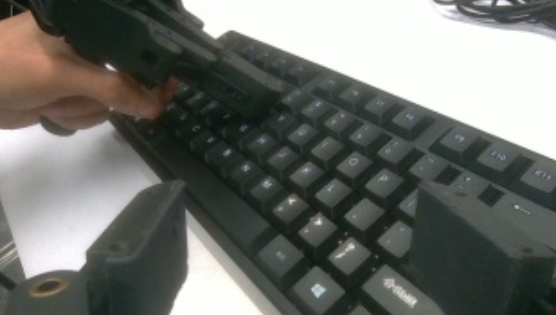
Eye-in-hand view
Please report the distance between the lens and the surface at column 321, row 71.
The range from the camera to the surface at column 321, row 71 is 26.0cm.
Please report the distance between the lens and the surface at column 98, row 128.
The range from the camera to the surface at column 98, row 128 is 31.6cm.
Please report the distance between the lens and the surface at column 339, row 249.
The range from the camera to the surface at column 339, row 249 is 16.2cm.
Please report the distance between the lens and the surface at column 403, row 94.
The range from the camera to the surface at column 403, row 94 is 25.5cm.
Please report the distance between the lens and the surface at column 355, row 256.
The range from the camera to the surface at column 355, row 256 is 15.8cm.
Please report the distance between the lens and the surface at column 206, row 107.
The range from the camera to the surface at column 206, row 107 is 26.3cm.
